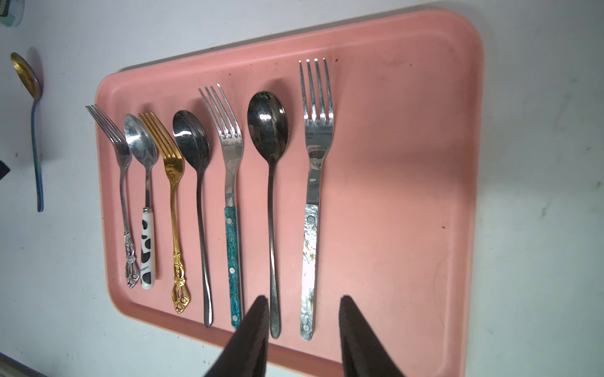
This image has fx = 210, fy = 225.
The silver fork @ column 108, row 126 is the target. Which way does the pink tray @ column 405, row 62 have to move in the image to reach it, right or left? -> Left
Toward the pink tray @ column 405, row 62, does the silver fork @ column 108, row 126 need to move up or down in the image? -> Up
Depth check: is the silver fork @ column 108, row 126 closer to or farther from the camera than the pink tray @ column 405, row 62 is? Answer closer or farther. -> Farther
